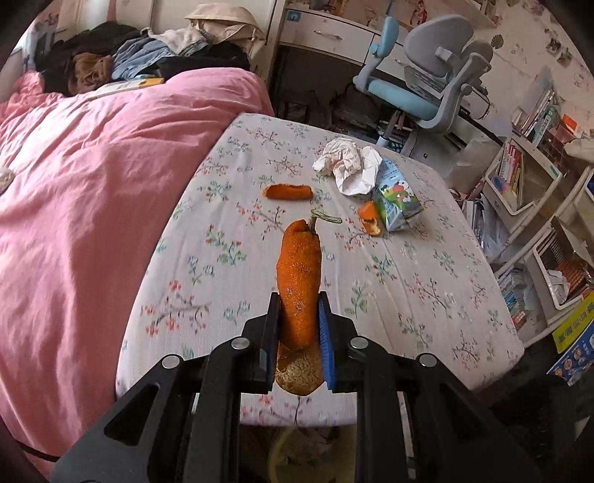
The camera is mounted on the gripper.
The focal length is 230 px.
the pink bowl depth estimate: pink bowl not visible
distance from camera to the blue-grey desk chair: 587 mm
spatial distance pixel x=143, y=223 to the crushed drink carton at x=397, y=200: 295 mm
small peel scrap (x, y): x=369, y=219
